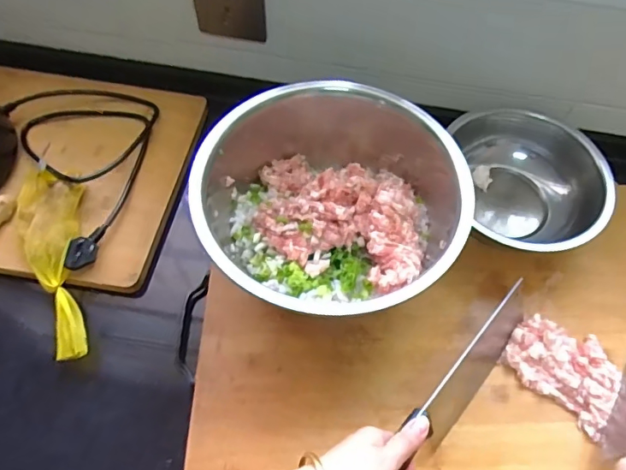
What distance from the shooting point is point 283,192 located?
1.867 ft

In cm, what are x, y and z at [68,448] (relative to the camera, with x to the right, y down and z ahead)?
(-23.9, 20.9, 49.1)

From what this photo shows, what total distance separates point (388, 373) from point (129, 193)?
38.5 centimetres

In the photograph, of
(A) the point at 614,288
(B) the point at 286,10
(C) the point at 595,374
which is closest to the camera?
(C) the point at 595,374

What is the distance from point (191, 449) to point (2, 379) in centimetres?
22.4

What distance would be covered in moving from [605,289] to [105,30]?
89.7 cm

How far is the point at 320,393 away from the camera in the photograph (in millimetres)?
487

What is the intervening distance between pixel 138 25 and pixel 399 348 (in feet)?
2.455

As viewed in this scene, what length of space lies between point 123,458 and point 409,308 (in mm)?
325

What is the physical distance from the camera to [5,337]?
54.6 cm

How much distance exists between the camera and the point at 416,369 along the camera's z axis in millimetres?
496

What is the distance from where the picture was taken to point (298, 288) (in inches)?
19.95

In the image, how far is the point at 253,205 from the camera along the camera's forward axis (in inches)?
21.70

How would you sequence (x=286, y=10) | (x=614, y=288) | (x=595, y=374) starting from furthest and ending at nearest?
(x=286, y=10), (x=614, y=288), (x=595, y=374)

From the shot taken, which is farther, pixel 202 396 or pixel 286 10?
pixel 286 10

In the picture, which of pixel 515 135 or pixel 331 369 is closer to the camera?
pixel 331 369

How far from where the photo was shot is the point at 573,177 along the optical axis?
1.822 ft

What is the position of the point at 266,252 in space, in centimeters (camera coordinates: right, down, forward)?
(-5.0, 1.9, 52.9)

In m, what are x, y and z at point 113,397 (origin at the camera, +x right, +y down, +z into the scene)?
(-0.205, 0.168, 0.511)

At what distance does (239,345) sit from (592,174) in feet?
1.470

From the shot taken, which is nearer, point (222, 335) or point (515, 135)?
point (222, 335)

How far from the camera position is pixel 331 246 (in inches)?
20.58

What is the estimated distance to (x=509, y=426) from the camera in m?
0.469
